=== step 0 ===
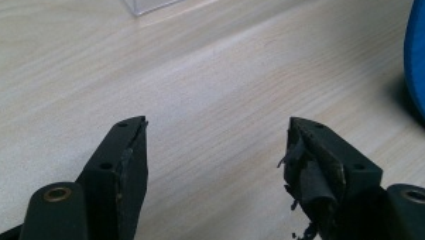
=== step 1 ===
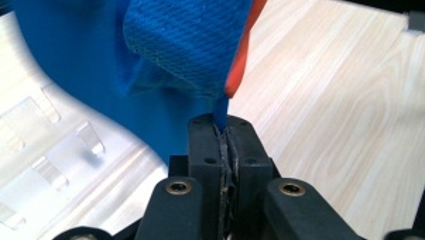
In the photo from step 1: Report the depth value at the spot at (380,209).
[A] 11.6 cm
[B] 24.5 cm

B

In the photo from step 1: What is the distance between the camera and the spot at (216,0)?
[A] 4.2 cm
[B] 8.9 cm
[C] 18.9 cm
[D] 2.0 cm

B

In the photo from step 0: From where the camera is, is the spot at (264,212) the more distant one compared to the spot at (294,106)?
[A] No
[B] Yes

A

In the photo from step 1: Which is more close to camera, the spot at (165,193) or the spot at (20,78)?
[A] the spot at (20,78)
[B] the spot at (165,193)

B

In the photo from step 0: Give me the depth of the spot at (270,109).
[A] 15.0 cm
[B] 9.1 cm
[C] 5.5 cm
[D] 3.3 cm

A

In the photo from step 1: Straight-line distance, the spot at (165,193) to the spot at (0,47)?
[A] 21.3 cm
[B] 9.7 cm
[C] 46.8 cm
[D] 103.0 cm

C

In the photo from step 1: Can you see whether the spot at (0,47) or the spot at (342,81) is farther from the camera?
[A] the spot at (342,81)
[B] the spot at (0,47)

B

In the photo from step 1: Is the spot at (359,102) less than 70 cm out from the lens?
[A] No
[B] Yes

B

